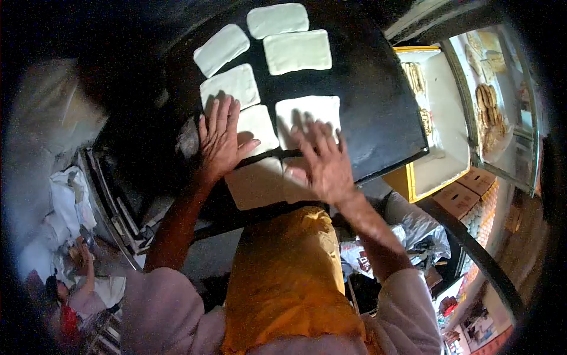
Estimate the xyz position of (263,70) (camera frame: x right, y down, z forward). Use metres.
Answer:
(-0.037, -0.259, 0.372)

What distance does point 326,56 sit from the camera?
0.352 meters

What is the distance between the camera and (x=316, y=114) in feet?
1.257

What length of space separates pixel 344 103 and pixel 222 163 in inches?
12.18

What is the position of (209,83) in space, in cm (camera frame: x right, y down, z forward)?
(-18.0, -24.8, 39.6)

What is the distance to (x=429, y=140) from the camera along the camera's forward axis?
0.715 m

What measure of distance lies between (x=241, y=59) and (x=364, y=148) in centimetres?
37.4

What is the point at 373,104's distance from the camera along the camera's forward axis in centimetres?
37.3

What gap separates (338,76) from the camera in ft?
1.199

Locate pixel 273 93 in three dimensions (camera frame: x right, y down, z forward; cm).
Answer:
(-1.3, -20.0, 38.6)

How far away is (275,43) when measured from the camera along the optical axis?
345mm

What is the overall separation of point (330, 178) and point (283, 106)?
0.635 ft

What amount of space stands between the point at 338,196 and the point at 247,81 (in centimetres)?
32.8

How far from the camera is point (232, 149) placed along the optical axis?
14.84 inches

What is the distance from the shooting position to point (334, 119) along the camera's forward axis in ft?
1.249

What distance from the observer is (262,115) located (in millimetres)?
402

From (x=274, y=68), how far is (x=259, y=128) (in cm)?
15.0

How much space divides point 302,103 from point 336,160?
0.511ft
